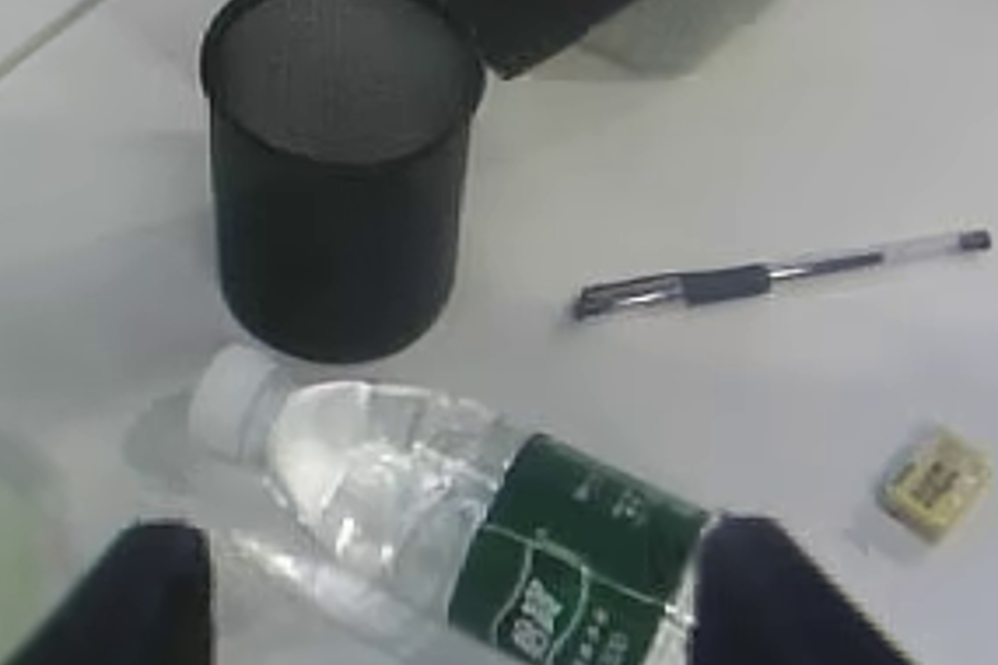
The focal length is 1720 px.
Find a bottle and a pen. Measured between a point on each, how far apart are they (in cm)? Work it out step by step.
Bottle: pixel (484, 526), depth ~ 46.6 cm
Pen: pixel (737, 281), depth ~ 58.3 cm
Offset in the image plane ~ 10.8 cm
Depth offset = 58.3 - 46.6 = 11.7 cm
Total distance = sqrt(offset in the image plane**2 + depth offset**2) = sqrt(10.8**2 + 11.7**2) = 15.9 cm
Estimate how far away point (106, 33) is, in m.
0.64
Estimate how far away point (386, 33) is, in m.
0.52
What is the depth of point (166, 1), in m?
0.65
